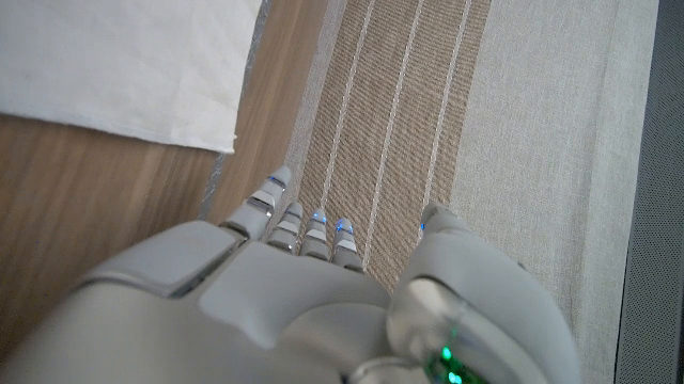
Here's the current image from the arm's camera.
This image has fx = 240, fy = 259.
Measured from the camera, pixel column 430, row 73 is 53.6cm away.
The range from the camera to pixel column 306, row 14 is 38.8cm.
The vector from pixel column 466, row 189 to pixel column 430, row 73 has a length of 25.5cm.
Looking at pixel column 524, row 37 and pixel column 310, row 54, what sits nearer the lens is pixel column 310, row 54.
